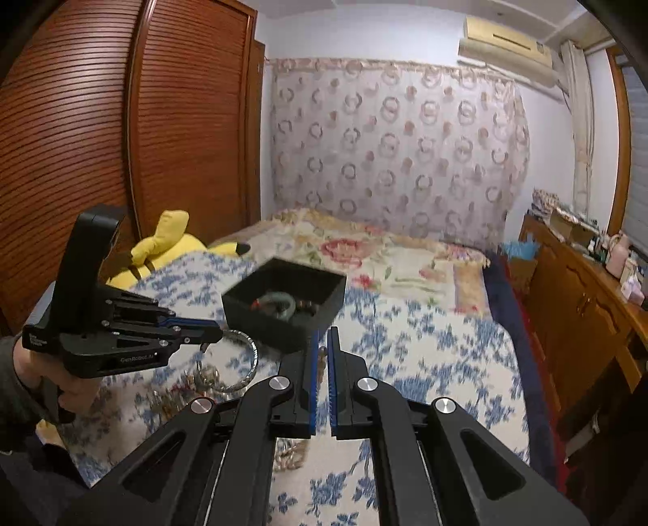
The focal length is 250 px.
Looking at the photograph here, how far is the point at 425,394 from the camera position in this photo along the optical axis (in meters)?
0.25

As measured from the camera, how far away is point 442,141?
1.64m

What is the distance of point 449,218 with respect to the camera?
6.221ft

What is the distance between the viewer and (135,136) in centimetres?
63.1

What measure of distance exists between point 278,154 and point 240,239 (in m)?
1.40

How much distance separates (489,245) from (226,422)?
7.558 ft

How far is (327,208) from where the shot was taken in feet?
7.45

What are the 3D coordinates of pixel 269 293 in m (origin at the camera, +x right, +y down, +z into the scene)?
(-0.088, 0.034, 0.406)

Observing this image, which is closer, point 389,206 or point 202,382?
point 202,382

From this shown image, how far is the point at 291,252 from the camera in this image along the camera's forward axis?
1169 millimetres

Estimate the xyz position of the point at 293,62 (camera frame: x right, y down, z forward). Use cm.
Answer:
(-27.3, -194.8, 168.1)

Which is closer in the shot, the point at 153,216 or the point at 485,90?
the point at 153,216

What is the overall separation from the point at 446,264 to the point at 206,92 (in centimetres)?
145.8

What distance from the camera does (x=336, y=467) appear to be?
0.580 ft

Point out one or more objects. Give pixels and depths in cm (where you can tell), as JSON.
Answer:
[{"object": "yellow plush toy", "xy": [162, 251], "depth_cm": 67.8}, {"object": "wooden cabinet", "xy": [587, 308]}]

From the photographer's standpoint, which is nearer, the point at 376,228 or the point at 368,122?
the point at 376,228

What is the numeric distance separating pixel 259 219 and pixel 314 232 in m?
1.21

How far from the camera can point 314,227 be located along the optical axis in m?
1.44
